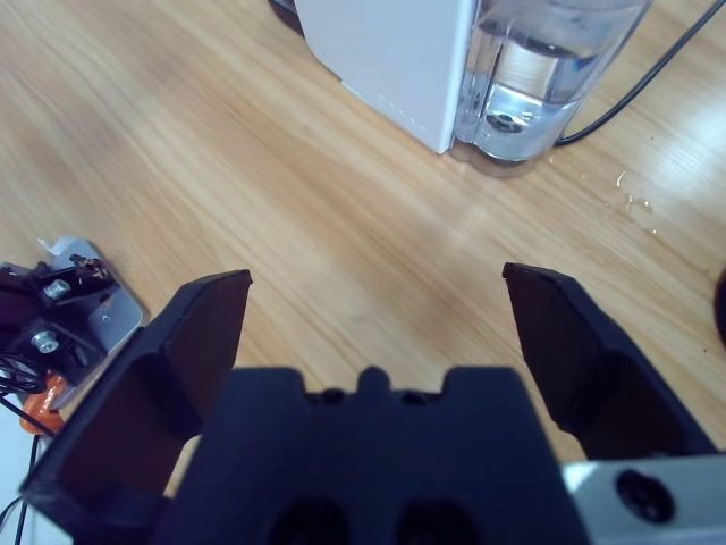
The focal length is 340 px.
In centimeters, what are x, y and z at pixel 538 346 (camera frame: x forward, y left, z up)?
(10.0, -4.9, -1.7)

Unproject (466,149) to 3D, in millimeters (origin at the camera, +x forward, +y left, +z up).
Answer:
(276, -77, 114)

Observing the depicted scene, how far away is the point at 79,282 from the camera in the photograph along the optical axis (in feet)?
0.879

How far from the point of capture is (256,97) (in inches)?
12.95

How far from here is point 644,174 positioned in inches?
10.71

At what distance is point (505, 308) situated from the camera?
0.846 feet

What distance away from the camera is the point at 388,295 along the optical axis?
10.58 inches

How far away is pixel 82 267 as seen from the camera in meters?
0.260

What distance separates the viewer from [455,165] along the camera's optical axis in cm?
29.1

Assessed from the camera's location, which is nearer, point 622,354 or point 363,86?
point 622,354

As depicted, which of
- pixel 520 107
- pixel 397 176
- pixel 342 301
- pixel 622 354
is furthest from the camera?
pixel 397 176

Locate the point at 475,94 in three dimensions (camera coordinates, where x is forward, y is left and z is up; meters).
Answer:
(0.228, -0.070, 0.131)

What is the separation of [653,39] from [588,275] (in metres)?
0.247

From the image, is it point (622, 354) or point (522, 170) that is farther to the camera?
point (522, 170)

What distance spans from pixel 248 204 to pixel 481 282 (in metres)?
0.211

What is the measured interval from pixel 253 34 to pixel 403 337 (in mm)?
350

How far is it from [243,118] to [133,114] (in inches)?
4.76

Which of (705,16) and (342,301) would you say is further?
(705,16)

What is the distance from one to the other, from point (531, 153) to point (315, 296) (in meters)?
0.200

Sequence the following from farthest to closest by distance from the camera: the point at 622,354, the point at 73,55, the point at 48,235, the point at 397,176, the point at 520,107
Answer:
the point at 73,55 > the point at 48,235 > the point at 397,176 > the point at 520,107 > the point at 622,354

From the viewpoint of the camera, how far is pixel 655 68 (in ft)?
0.951

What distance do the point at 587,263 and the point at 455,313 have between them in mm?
109

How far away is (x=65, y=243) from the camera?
1.004ft
